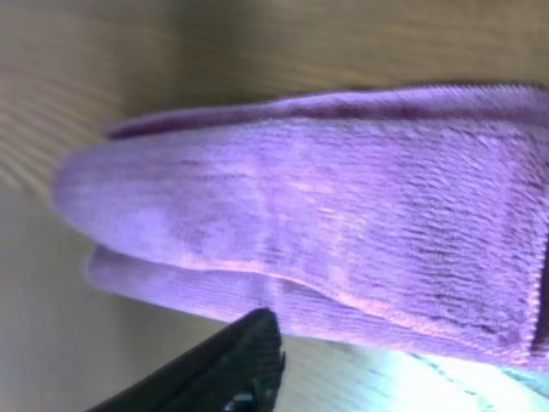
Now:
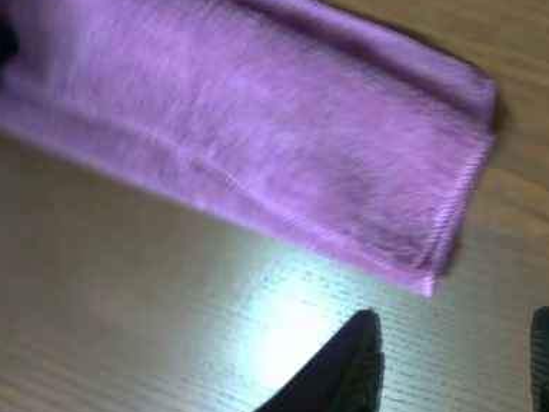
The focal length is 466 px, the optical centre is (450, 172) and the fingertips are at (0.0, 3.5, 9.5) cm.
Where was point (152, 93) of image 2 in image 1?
[240, 230]
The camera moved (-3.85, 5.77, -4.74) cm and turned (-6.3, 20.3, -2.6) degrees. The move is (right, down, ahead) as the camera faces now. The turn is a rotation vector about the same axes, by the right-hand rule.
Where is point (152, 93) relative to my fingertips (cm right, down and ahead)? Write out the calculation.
In image 1: (240, 230)
Lens distortion: small
Without the rotation = (240, 230) rotated by (6.3, -20.3, 2.6) degrees = (-8, 170)
Disparity in x = -8 - 152 = -160 px
Pixels from centre = -8 - 450 = -458 px
Depth = (focal length * move right - pixels from centre * move ahead) / disparity = (466 * (-3.85) - (-458) * (-4.74)) / (-160) = (-1794.1 - 2170.92) / (-160) = -3965.02 / (-160) = 24.8 cm
Right of the camera ≈ -16.1 cm
Down from the camera ≈ -4.2 cm
From the fingertips = (right, down, depth) - fingertips = (-16.1, -4.2, 24.8) - (0.0, 3.5, 9.5) = (-16.1, -7.7, 15.3) cm
Would closing now pinch that exact spot? no
